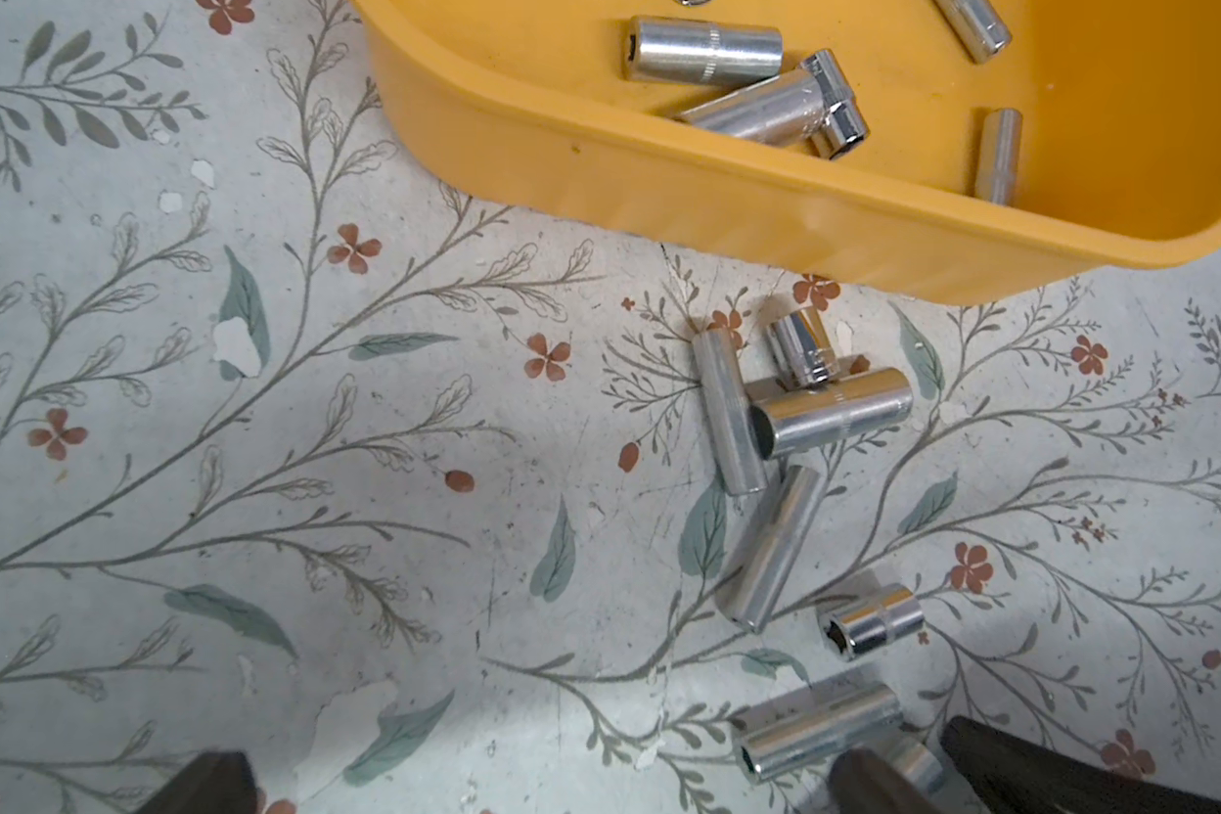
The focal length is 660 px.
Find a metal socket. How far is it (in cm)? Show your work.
Position in the image: (674, 50)
Edge pixels: (624, 47), (783, 57)
Size in the image = sqrt((783 - 624)^2 + (57 - 47)^2) = 159 px
Real size: about 5.1 cm
Depth = focal length * real size / size in the image = 660 * 5.1 / 159 = 21.2 cm
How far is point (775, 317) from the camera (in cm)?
20.7
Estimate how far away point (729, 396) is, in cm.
19.2
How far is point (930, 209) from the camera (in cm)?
14.6
